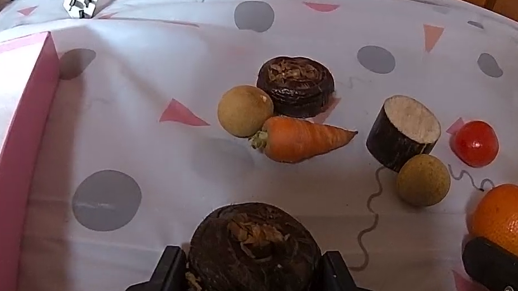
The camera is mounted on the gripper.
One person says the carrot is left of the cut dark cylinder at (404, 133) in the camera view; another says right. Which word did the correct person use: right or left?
Left.
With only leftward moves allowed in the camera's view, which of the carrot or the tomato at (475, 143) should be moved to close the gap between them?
The tomato.
